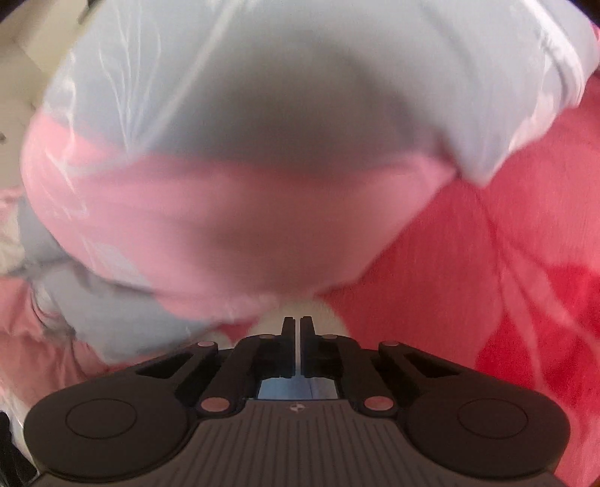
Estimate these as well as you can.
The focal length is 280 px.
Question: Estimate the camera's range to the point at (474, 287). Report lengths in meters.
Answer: 0.138 meters

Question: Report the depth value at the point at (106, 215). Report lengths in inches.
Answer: 4.7 inches

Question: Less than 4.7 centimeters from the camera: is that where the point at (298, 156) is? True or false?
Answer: False

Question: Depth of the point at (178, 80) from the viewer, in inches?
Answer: 3.0 inches

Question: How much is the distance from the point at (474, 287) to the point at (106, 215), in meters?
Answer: 0.204 meters

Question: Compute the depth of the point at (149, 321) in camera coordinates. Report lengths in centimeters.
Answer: 18.1 centimeters

